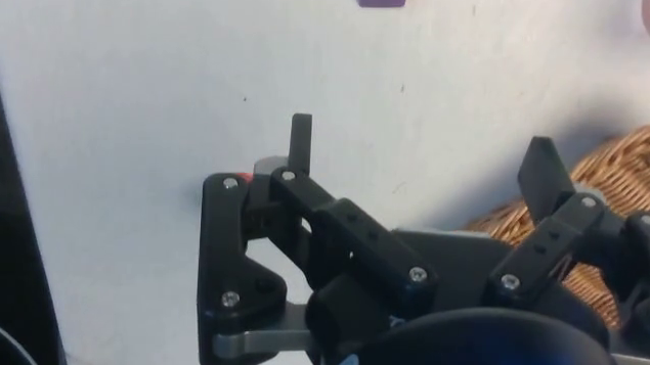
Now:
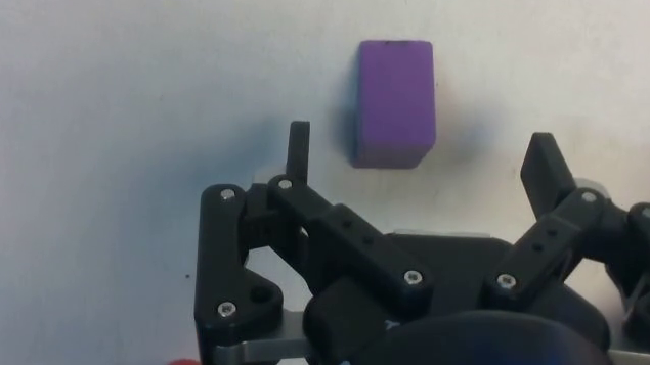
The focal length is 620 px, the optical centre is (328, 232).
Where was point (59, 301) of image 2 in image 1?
[158, 118]
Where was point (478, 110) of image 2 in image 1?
out of view
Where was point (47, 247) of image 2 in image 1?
[152, 73]
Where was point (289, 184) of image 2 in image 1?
moved
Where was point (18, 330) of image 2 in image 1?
[128, 143]
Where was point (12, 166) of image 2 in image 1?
[133, 7]
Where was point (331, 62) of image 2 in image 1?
out of view
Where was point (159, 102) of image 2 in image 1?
out of view
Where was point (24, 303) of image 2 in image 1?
[133, 119]
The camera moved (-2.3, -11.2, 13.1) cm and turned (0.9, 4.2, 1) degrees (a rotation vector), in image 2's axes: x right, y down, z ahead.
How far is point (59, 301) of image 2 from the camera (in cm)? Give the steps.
Same point in image 1: (158, 118)
Lens distortion: small
With the camera's turn undone = (158, 118) rotated by (-0.9, -4.2, -1) degrees = (107, 129)
Shift in y = 129 − 301 = -172 px
Pixels from centre = 129 − 232 = -103 px
Depth = (focal length × move down − pixels from centre × move ahead) / shift = (620 × (-11.2) − (-103) × 13.1) / (-172) = (-6944 − (-1349.3)) / (-172) = -5594.7 / (-172) = 32.5 cm
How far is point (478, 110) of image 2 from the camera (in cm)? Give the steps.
Same point in image 1: out of view, so can't triangulate
Depth by eye ≈ 26.7 cm
